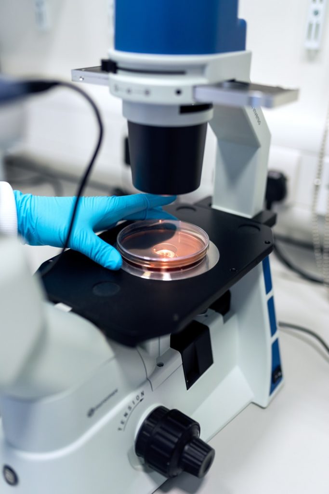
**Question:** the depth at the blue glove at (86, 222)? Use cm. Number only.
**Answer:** 70

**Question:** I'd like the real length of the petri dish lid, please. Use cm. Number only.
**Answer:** 9

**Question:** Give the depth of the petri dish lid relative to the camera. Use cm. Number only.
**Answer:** 71

